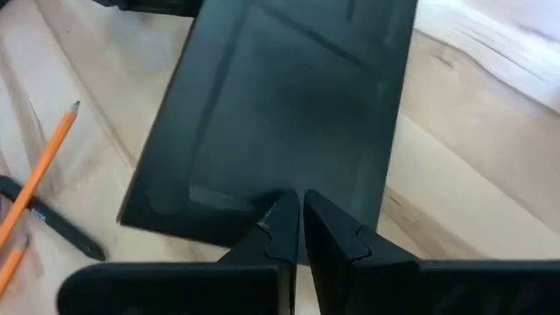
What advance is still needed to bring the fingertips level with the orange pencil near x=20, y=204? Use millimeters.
~94mm
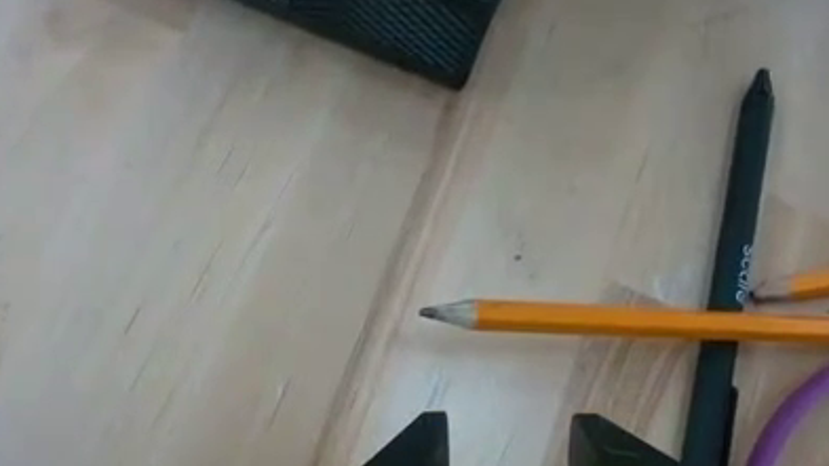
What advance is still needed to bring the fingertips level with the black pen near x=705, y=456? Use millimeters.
~63mm
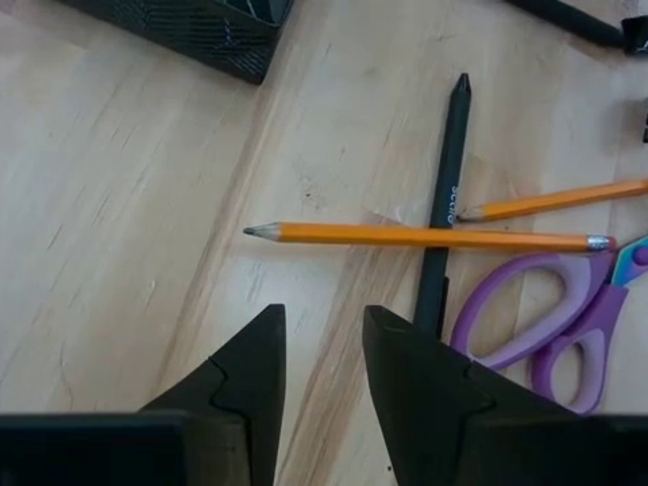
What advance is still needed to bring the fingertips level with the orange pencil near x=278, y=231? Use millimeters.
~55mm
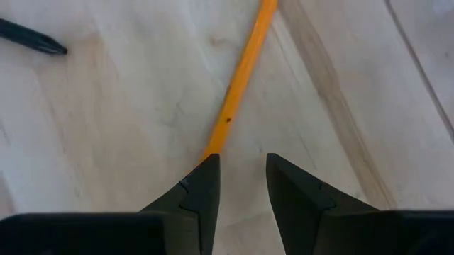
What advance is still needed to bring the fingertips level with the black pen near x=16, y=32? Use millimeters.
~37mm
